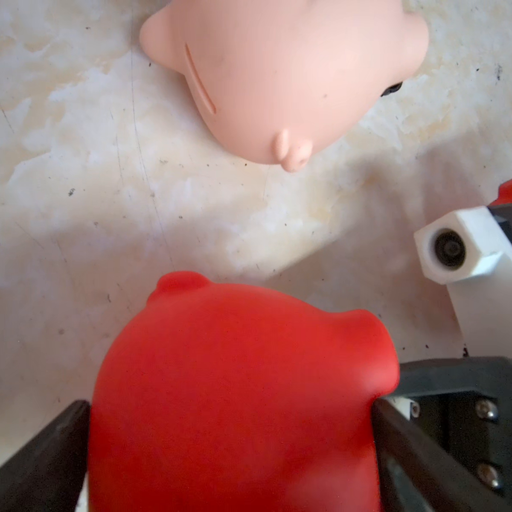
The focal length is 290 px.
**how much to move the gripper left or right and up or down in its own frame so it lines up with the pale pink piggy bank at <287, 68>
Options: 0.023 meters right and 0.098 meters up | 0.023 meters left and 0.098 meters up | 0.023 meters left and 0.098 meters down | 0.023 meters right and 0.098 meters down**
0.023 meters right and 0.098 meters up

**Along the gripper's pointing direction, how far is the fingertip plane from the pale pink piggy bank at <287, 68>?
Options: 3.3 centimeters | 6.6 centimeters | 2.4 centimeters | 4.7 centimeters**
6.6 centimeters

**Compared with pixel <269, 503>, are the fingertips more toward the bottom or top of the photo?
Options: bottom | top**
top

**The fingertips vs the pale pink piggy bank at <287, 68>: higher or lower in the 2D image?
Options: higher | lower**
lower

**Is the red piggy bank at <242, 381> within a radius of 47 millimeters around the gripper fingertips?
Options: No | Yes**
Yes

